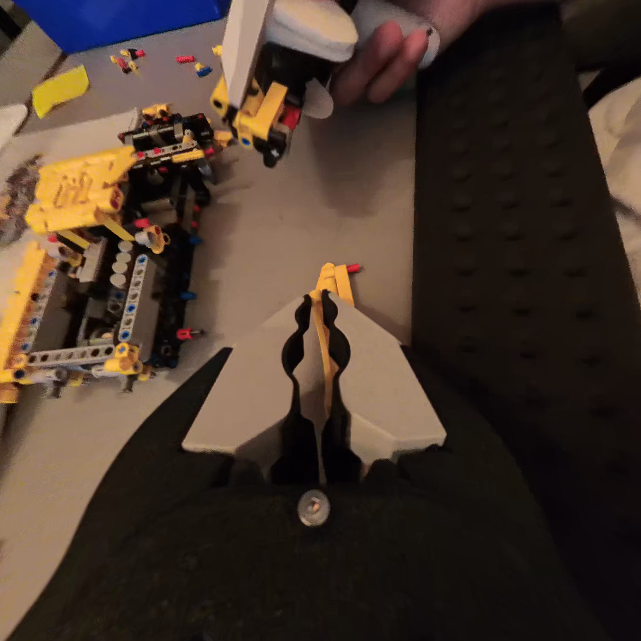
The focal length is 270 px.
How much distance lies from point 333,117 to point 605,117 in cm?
20.7

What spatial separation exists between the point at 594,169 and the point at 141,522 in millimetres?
241

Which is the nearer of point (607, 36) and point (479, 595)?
point (479, 595)

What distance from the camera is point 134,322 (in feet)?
0.486

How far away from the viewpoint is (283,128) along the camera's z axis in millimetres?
140

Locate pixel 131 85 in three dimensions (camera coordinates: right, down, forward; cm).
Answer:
(-23.2, -28.8, 33.0)

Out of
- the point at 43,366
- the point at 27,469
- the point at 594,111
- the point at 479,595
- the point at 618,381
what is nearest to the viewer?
the point at 479,595

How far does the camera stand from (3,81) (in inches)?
16.26

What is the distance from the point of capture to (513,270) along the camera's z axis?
5.42 inches

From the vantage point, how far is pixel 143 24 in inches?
14.02

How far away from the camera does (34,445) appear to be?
179 millimetres

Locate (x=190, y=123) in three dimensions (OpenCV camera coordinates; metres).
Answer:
(-0.114, -0.174, 0.237)

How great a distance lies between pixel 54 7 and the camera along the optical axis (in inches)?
13.73

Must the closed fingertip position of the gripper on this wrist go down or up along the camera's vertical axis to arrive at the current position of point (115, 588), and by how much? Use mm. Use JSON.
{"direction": "down", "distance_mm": 55}

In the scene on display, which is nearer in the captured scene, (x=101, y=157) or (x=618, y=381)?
(x=618, y=381)

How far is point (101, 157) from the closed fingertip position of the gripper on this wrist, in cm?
16.3

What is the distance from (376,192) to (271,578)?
0.698ft

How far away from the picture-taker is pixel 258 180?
0.748 ft

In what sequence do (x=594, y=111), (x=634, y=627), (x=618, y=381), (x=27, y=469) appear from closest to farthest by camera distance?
1. (x=634, y=627)
2. (x=618, y=381)
3. (x=27, y=469)
4. (x=594, y=111)

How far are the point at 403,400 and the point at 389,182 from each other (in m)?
0.178

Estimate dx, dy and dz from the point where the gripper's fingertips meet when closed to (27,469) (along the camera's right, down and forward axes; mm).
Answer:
(-189, 111, 21)

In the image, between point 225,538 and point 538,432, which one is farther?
point 538,432

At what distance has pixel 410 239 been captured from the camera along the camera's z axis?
179mm

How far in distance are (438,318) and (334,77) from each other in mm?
190

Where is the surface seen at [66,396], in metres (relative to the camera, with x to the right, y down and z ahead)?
(-0.177, 0.053, 0.188)

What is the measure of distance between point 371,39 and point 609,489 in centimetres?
25.8

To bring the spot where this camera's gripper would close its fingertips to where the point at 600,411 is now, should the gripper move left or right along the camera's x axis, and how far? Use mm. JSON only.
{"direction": "right", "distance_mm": 114}
